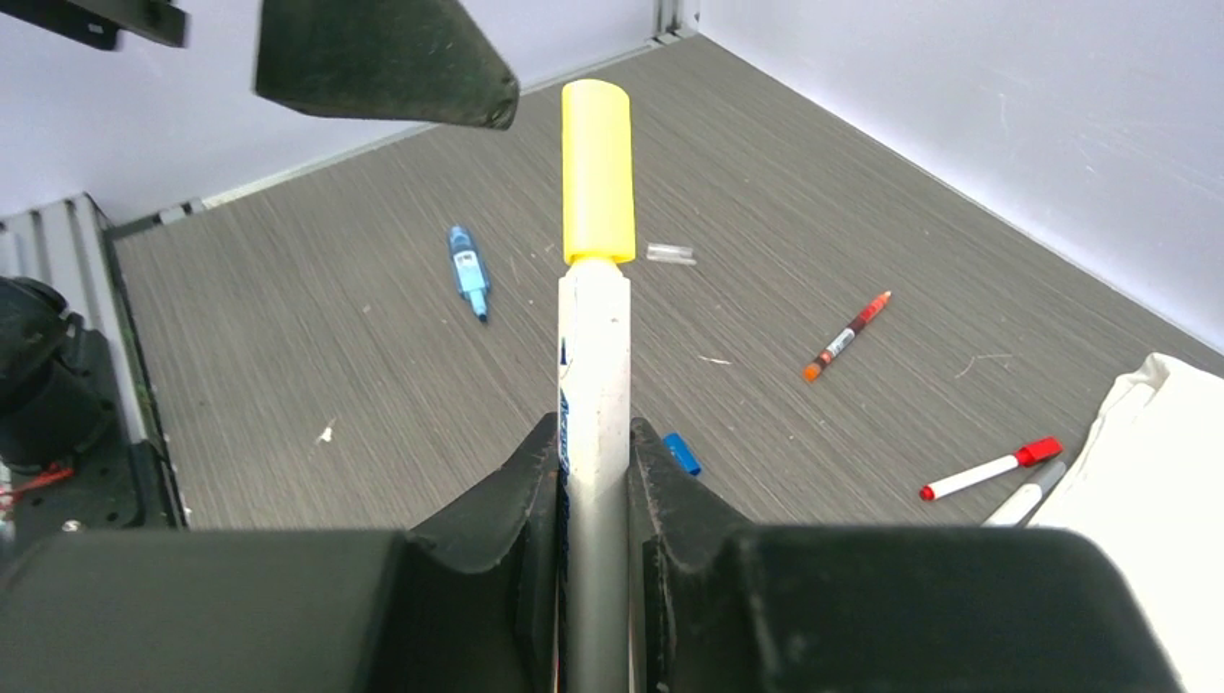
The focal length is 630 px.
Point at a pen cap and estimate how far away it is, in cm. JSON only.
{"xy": [1038, 451], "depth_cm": 41.8}
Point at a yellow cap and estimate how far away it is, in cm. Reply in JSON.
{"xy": [596, 147], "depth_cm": 10.5}
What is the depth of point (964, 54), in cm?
56.8
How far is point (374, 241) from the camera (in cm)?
57.6
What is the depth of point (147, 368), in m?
0.49
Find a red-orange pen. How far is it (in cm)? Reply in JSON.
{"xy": [878, 303], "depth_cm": 51.0}
